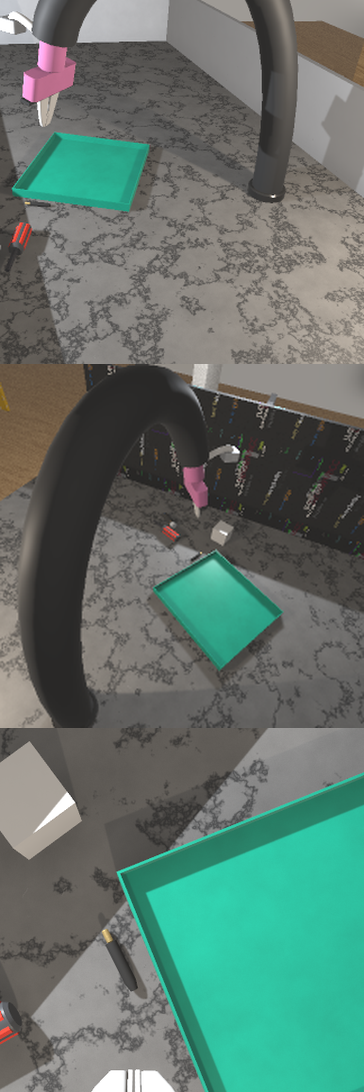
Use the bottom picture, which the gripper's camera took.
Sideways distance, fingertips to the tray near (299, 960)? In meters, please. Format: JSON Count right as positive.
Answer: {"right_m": 0.130}
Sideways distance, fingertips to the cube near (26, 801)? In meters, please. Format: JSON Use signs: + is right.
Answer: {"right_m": -0.074}
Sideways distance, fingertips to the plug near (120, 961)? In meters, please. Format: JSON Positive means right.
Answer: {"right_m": -0.011}
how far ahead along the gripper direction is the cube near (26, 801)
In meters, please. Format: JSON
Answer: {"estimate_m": 0.166}
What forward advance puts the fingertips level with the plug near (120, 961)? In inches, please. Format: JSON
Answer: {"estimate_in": 7.4}
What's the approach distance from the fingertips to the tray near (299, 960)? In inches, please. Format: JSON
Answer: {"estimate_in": 7.8}
